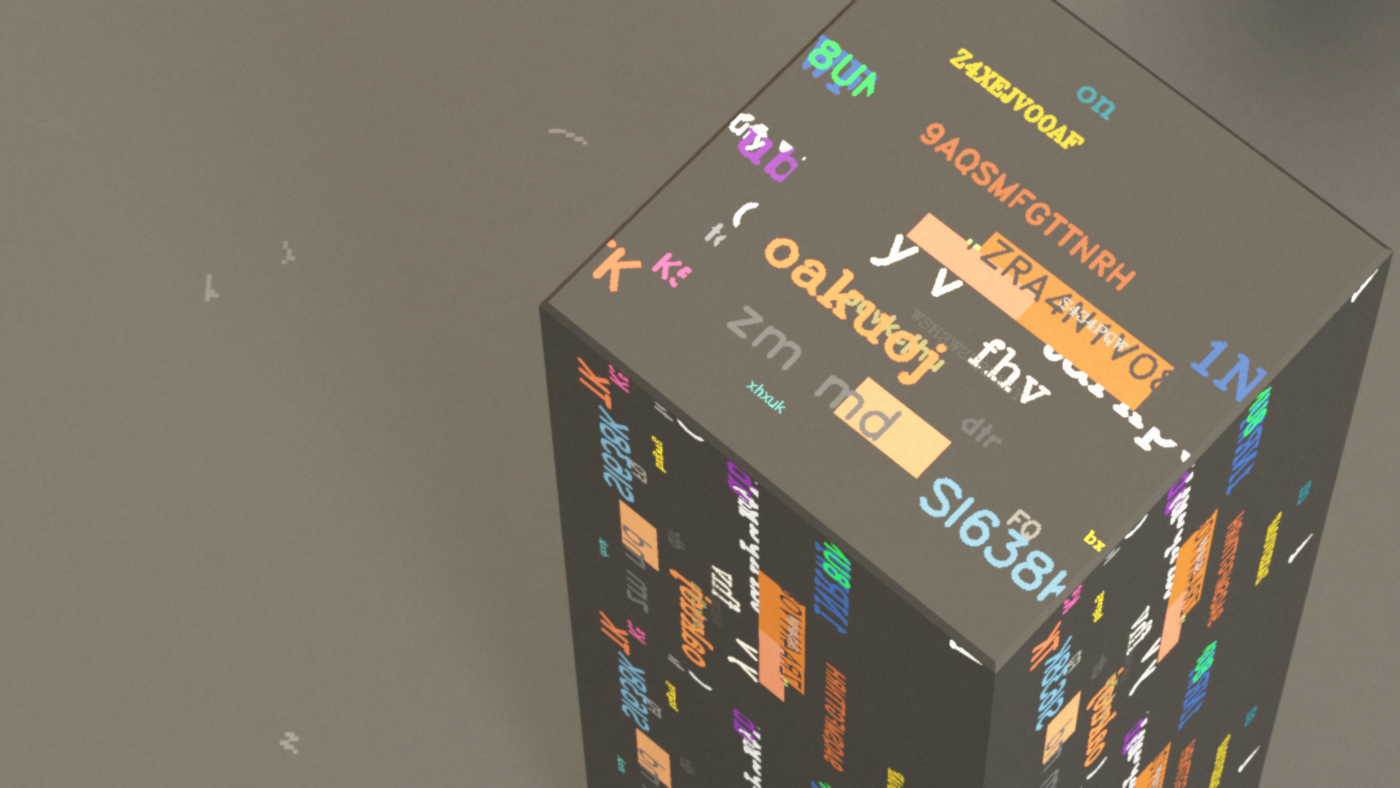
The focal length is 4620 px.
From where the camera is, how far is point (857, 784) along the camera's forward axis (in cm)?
58.3

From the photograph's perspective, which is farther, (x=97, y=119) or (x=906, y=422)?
(x=97, y=119)

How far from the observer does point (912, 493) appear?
20.76 inches

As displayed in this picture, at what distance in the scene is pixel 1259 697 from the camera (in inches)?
25.58

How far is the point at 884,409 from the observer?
1.746ft

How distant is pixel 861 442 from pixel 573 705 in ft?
0.688

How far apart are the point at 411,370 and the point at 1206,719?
7.09 inches

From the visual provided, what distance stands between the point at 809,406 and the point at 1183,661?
0.086 meters

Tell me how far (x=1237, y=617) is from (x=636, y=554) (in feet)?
0.268

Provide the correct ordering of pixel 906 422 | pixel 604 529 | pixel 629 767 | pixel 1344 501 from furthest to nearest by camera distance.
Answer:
pixel 1344 501 > pixel 629 767 > pixel 604 529 > pixel 906 422

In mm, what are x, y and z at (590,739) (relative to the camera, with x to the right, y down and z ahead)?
(-16, 49, 657)

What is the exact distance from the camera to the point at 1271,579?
0.605 meters

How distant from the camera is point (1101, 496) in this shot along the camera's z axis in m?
0.527

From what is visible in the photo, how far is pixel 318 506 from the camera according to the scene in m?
0.748

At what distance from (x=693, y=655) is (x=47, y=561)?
183 mm

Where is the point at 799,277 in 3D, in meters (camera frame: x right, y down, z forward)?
(0.012, -0.014, 0.540)

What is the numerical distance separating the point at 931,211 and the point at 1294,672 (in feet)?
0.692

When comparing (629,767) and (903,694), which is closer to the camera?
(903,694)

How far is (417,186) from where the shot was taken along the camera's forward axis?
77.4cm

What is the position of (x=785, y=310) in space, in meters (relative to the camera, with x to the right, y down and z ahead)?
(0.010, -0.010, 0.538)

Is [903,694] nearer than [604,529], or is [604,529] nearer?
[903,694]

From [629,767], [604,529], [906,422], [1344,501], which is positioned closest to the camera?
[906,422]

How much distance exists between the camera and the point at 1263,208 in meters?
0.543
